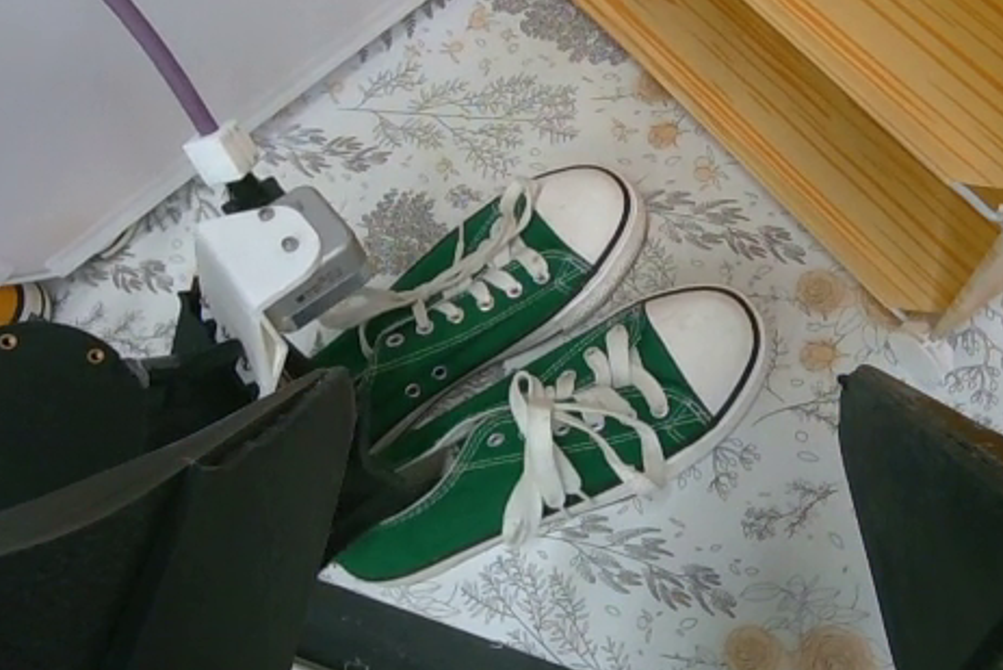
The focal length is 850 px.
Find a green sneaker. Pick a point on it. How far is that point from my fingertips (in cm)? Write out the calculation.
Where the fingertips would meet: pixel (593, 389), depth ≈ 14.9 cm
Green sneaker: pixel (629, 402), depth ≈ 43.6 cm
Forward = object depth - fingertip depth = 43.6 - 14.9 = 28.7 cm
Right of the fingertips ≈ 1.7 cm
Down from the fingertips ≈ 4.2 cm
Total distance = √(forward² + right² + down²) = √(28.7² + 1.7² + 4.2²) = 29.1 cm
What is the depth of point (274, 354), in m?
0.309
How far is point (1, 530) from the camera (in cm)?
7.9
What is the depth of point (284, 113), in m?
0.589
